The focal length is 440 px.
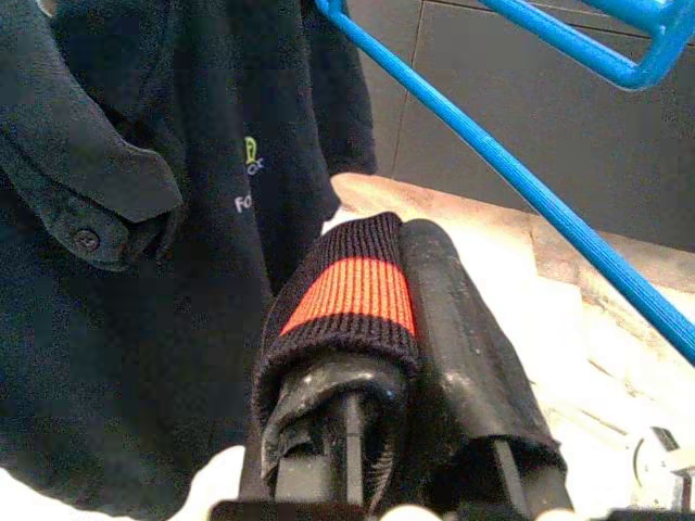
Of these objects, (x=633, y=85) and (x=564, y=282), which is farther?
(x=564, y=282)

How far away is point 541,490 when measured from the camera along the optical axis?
64 millimetres

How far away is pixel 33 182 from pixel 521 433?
0.168 meters

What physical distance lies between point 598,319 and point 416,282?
1.020 m

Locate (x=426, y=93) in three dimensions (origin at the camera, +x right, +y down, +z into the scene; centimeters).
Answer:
(3.7, -7.5, 20.3)

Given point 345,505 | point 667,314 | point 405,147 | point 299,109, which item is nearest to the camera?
point 345,505

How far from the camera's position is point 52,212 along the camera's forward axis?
159 millimetres

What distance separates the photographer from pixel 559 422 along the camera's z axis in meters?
0.788

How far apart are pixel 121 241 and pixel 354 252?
14.2 centimetres

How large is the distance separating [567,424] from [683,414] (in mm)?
227

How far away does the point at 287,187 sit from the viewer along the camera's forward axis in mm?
320

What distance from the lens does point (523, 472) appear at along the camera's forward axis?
6.5 cm

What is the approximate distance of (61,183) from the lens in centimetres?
15.4

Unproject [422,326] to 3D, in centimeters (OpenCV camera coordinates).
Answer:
(1.1, 1.0, 6.0)

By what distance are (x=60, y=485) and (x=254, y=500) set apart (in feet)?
0.915

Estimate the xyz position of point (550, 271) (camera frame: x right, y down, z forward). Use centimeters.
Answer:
(46.7, 3.9, 99.9)

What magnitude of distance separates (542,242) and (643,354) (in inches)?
12.42

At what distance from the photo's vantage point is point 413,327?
2.40 inches

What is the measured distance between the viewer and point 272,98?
0.875 feet

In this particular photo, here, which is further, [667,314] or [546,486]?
[667,314]

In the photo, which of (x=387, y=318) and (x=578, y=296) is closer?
(x=387, y=318)

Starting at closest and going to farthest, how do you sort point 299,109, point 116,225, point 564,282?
point 116,225 < point 299,109 < point 564,282

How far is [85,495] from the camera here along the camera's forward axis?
0.904 feet
